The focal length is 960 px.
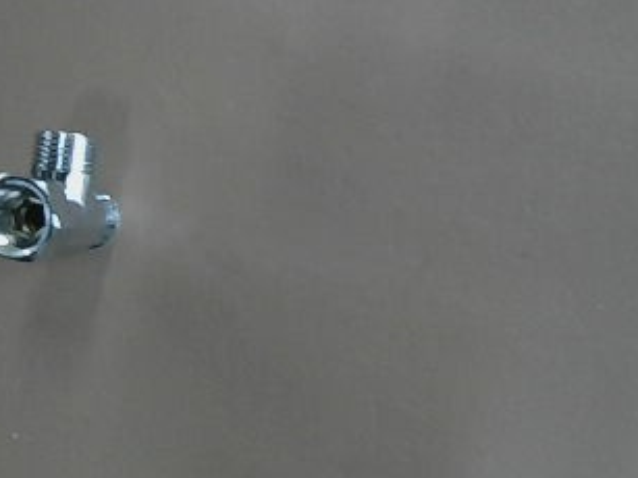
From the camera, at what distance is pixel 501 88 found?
308mm

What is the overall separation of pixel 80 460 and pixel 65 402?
0.02m

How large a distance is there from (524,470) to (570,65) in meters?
0.13

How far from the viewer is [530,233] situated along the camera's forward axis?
1.009 feet

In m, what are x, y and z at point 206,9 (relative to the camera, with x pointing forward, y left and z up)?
(0.323, 0.038, 0.078)

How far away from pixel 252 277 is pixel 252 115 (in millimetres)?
54

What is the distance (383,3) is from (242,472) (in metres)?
0.16

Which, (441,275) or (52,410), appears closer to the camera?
(441,275)

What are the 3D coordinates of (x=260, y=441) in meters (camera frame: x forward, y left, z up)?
(0.324, 0.019, -0.068)

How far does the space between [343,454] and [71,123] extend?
0.15 meters

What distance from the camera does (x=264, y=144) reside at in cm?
32.1

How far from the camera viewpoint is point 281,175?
0.32 meters

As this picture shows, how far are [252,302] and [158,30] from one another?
9.8 cm

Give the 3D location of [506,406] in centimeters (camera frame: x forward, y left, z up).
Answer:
(31.0, -6.0, -5.4)

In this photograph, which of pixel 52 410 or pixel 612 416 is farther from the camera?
pixel 52 410

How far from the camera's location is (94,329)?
333mm

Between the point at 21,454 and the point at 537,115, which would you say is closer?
the point at 537,115

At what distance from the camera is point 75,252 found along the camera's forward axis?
0.33 metres

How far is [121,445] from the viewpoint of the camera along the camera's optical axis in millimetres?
332

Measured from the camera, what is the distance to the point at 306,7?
317 mm

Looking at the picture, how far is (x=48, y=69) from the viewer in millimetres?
333
